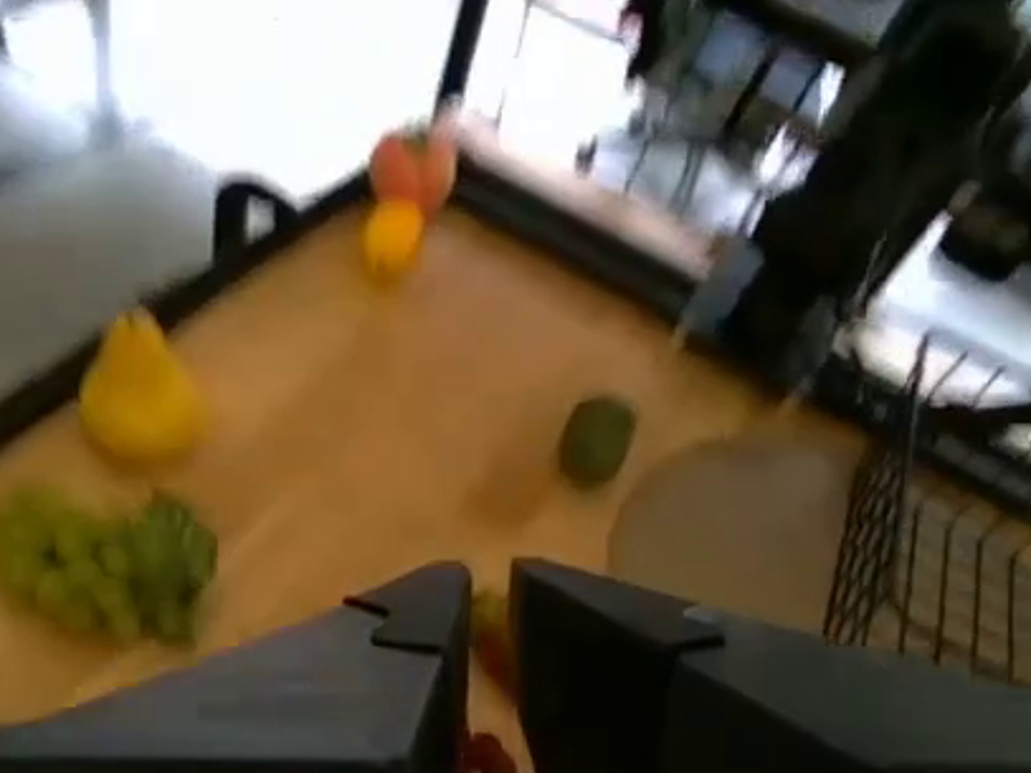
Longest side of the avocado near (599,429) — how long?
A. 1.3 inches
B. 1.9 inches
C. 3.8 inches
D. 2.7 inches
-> D. 2.7 inches
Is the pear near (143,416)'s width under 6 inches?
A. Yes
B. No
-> A. Yes
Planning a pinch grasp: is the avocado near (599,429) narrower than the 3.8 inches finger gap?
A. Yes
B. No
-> A. Yes
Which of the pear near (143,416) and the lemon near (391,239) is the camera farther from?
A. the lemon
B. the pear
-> A. the lemon
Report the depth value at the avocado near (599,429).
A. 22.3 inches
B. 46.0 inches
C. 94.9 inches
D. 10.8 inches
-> A. 22.3 inches
